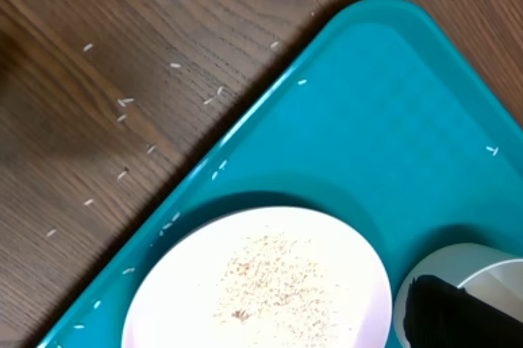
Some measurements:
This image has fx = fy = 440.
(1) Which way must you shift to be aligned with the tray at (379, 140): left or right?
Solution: right
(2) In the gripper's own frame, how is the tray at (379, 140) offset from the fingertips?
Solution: 12.2 cm to the right; 6.0 cm down; 19.5 cm forward
